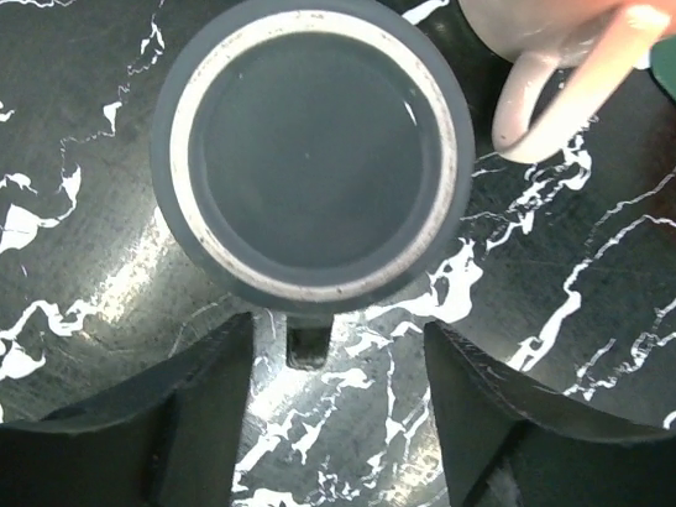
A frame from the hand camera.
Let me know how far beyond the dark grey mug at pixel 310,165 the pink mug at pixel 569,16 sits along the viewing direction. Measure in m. Approx. 0.023 m
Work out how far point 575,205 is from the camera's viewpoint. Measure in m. Approx. 0.216 m
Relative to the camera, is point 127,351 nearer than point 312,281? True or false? False
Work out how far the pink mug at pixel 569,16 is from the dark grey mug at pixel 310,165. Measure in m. Approx. 0.093 m
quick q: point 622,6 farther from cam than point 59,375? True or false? False
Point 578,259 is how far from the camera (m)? Approx. 0.222 m
